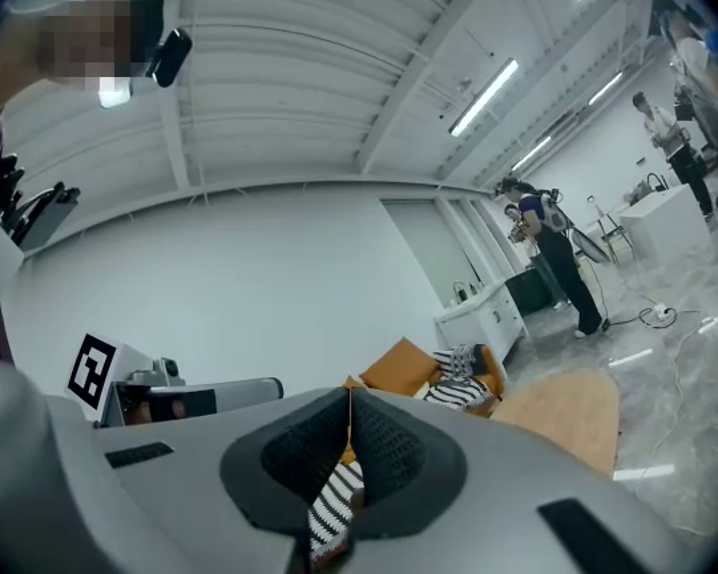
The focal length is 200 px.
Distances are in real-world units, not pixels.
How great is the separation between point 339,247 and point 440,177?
9.914ft

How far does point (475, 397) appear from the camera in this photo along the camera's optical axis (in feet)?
3.50

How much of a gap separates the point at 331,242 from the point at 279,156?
3.649 feet

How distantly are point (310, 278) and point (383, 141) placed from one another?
71.45 inches

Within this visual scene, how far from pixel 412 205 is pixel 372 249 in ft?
6.00

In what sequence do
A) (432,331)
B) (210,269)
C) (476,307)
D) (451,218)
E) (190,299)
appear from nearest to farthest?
(190,299) → (210,269) → (476,307) → (432,331) → (451,218)

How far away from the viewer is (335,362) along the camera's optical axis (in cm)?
152.0

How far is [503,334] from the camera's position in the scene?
185.7cm

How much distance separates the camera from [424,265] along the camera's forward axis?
2863mm

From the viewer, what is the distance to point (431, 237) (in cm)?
327.3

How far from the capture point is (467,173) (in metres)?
4.06

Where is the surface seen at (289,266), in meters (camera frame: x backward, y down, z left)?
(-1.697, -0.182, 0.612)

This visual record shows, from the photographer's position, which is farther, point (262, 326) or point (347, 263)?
point (347, 263)

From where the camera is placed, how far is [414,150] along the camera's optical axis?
2718 millimetres

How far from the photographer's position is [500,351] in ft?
5.63

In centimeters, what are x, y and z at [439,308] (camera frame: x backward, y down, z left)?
(-229.4, 25.9, -95.6)

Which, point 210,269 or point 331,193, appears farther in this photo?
point 331,193

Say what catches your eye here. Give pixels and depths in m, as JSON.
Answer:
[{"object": "sofa", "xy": [406, 368], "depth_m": 1.490}]
